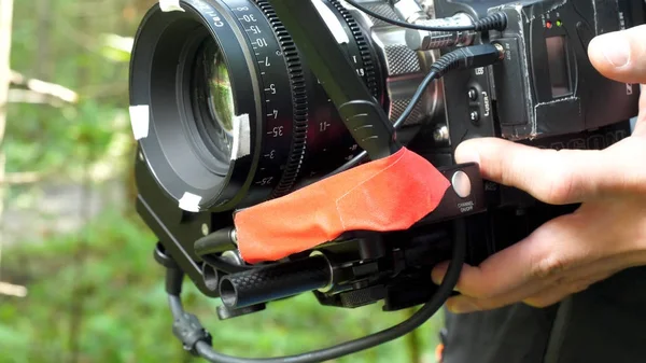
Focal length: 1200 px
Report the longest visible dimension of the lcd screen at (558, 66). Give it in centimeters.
I'd put the lcd screen at (558, 66) at 3.8 cm.
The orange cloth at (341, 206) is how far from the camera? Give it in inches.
26.9 in, roughly.
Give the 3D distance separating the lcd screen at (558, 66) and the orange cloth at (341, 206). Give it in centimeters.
About 18.2 cm, straight-line.
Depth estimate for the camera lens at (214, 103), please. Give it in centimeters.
Depth: 87.4 cm.
